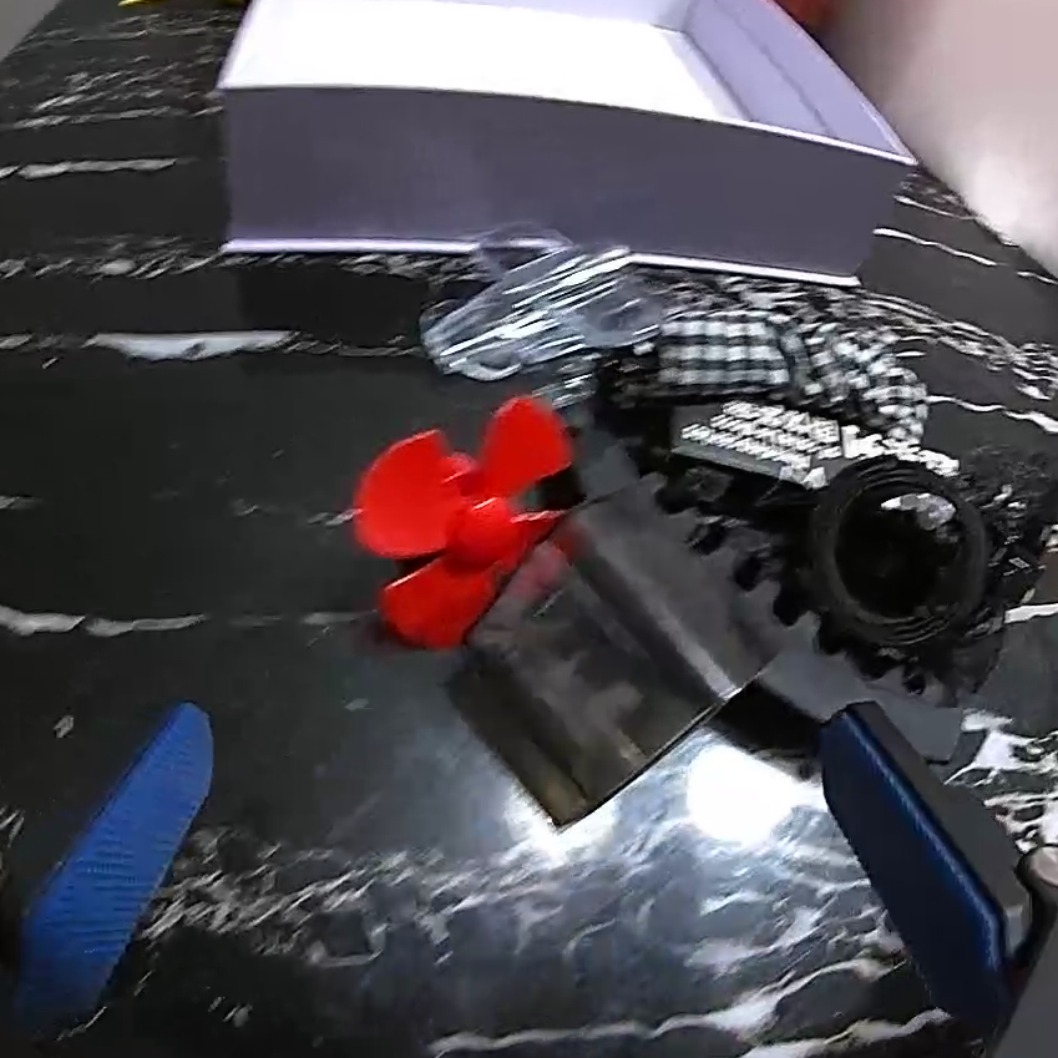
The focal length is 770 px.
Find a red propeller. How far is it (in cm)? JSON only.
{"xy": [433, 504], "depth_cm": 14.5}
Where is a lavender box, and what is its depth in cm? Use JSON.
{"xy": [501, 20], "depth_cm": 34.8}
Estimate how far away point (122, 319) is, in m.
0.203
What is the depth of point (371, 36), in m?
0.319
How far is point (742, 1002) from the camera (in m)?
0.127
